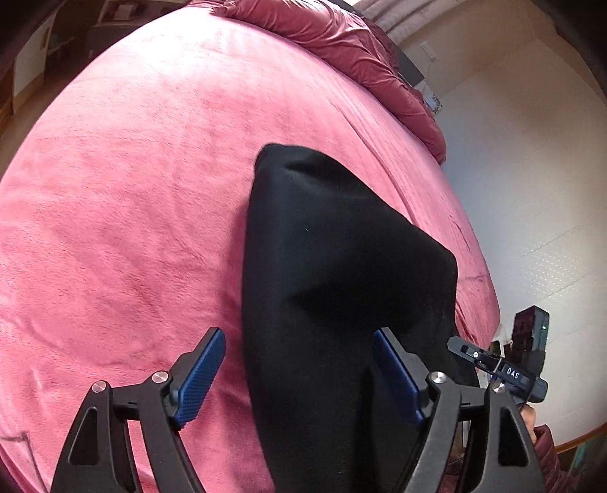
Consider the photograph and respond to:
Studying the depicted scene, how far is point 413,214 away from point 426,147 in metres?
1.18

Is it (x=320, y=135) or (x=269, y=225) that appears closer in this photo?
(x=269, y=225)

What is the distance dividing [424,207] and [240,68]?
521mm

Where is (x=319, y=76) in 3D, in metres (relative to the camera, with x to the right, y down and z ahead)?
(0.060, -0.547, 0.511)

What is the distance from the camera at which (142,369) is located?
0.10 metres

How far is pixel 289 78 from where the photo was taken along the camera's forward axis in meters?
0.38

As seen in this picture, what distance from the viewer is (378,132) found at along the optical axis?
56.8 cm

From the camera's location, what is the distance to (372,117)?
2.021ft

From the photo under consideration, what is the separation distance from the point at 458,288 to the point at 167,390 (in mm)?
641

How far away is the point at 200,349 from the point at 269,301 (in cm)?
4.9

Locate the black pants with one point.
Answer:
(341,265)

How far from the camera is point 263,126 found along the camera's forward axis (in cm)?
25.6

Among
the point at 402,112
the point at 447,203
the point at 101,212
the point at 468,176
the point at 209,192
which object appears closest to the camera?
the point at 101,212

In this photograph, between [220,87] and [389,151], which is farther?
[389,151]

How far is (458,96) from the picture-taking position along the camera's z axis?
1545mm

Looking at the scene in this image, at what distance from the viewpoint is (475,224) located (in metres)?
1.54

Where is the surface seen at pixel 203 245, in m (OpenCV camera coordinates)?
(-0.065, -0.014, 0.151)

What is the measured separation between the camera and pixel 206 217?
0.16 meters
